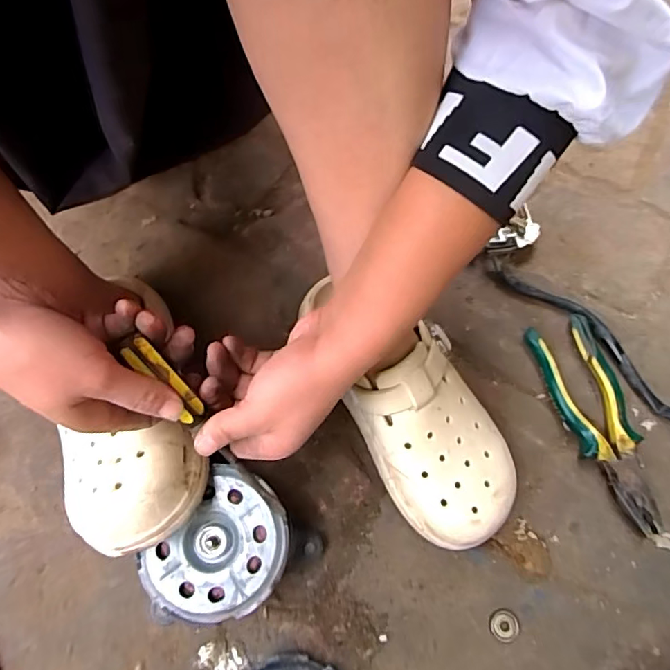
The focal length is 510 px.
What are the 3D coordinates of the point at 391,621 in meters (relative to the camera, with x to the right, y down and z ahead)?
(0.045, 0.231, 0.412)

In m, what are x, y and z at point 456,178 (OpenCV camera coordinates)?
(0.061, -0.078, 0.256)

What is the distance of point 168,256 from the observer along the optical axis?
0.520 meters

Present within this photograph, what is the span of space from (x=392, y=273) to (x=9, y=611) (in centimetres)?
41.4

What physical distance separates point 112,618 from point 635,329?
1.732 ft

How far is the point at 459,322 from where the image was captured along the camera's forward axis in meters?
0.492

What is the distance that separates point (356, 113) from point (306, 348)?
0.414ft

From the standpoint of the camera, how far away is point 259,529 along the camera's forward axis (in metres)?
0.371

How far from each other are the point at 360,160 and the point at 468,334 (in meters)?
0.260

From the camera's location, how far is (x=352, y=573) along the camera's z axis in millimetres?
424

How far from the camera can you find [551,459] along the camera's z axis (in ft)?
1.487

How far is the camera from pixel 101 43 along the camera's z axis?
0.777 feet

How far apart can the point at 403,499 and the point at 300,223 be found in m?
0.289

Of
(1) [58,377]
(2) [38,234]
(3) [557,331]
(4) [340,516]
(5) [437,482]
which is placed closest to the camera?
(1) [58,377]

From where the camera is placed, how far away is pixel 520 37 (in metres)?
0.228

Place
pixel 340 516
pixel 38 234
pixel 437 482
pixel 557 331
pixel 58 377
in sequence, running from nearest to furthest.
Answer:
1. pixel 58 377
2. pixel 38 234
3. pixel 437 482
4. pixel 340 516
5. pixel 557 331

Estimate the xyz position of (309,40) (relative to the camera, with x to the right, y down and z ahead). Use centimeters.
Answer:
(-1.1, -13.0, 22.5)

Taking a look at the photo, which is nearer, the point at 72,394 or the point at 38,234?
the point at 72,394

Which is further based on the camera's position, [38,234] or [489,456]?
[489,456]

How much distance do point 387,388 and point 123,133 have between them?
23.9cm

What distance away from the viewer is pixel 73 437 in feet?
1.246

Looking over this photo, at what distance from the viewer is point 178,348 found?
321mm

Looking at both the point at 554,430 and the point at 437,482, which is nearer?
the point at 437,482
